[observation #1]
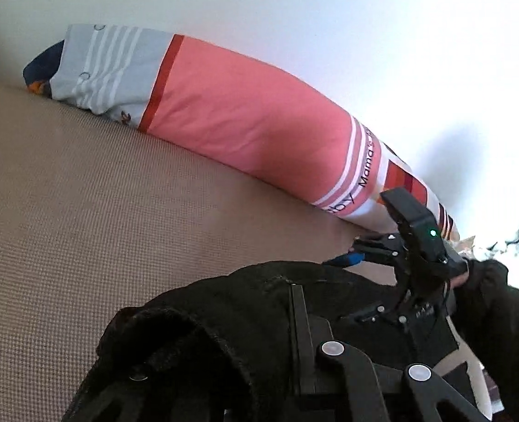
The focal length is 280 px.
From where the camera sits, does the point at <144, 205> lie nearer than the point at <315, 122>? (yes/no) yes
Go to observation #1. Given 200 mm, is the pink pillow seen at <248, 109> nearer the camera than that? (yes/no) no
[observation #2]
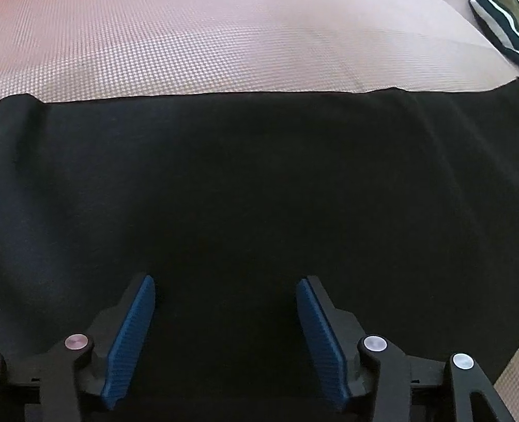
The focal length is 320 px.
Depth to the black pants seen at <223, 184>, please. approx. 150 mm
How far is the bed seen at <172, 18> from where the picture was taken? approx. 220 mm
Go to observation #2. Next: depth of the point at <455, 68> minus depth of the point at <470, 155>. approx. 78 mm
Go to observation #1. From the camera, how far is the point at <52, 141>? approx. 255 mm
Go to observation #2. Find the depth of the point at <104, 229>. approx. 126 mm
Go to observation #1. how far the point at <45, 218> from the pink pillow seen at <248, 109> approx. 285 mm
